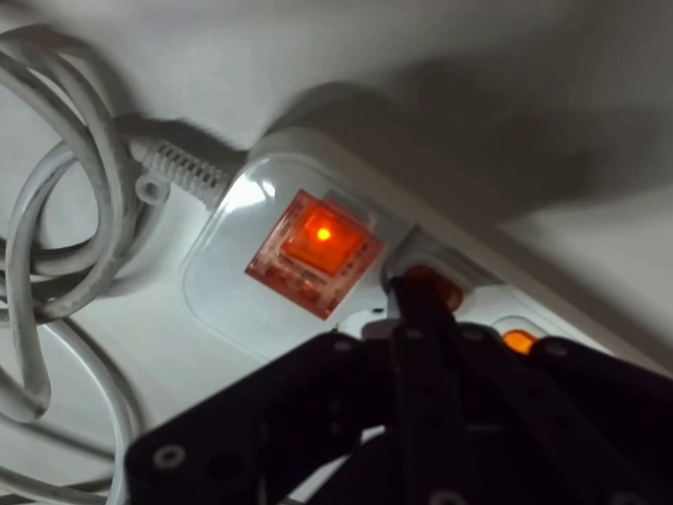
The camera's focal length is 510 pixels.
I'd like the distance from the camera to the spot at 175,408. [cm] 24.7 centimeters
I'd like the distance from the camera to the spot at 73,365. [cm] 23.6 centimeters
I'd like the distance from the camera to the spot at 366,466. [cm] 8.7 centimeters
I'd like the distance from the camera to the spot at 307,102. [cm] 18.2 centimeters
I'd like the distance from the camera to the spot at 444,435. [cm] 8.5 centimeters
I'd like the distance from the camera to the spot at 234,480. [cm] 8.7 centimeters
